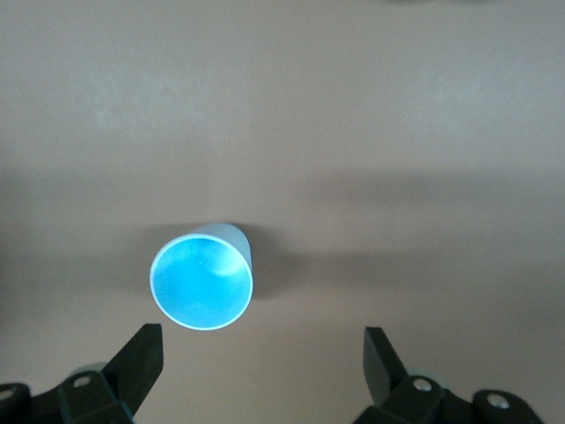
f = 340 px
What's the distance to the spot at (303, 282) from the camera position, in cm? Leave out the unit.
34.6
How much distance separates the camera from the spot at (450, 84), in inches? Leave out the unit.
12.0
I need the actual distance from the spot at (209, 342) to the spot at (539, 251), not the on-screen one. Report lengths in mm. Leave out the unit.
351
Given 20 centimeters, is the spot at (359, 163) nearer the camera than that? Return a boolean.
false
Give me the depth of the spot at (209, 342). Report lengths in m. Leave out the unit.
0.360
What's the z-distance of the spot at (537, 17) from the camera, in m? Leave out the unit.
0.295
